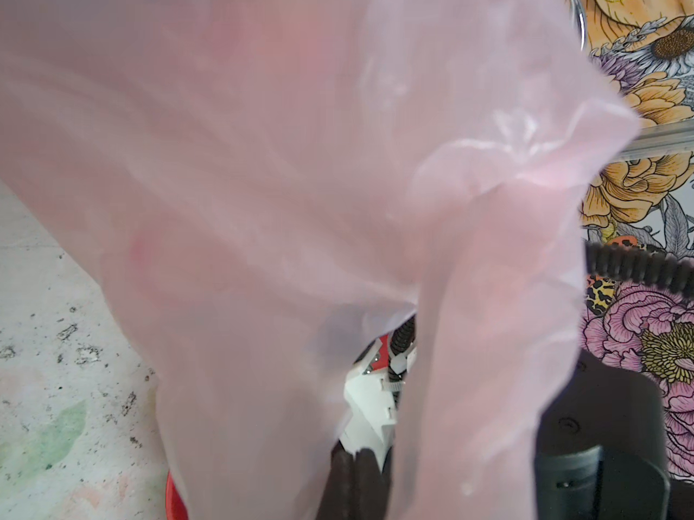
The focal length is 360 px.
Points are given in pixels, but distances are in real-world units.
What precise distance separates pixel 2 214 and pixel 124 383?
102mm

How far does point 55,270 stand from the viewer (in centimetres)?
19.5

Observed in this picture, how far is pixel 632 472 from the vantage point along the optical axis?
10.4 centimetres

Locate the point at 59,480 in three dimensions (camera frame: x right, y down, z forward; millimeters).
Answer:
(-150, 109, 194)

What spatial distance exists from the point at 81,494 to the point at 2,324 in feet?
0.314

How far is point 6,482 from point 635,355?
820 millimetres

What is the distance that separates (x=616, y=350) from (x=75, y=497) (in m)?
0.786

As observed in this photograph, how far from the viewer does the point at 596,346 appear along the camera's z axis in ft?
2.212

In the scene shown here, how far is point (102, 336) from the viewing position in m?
0.211

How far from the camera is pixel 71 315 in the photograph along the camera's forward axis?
20.0cm

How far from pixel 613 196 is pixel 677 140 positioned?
13.1 centimetres

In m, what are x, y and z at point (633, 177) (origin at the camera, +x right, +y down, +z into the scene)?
(0.569, -0.154, 0.712)

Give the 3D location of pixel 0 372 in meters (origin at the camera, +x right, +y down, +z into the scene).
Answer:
(-0.165, 0.050, 0.178)

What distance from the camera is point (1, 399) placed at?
6.99 inches

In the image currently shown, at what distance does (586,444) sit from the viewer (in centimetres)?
10.7

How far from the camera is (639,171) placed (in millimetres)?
709

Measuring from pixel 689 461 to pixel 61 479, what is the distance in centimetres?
80.5

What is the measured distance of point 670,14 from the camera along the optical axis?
487 millimetres
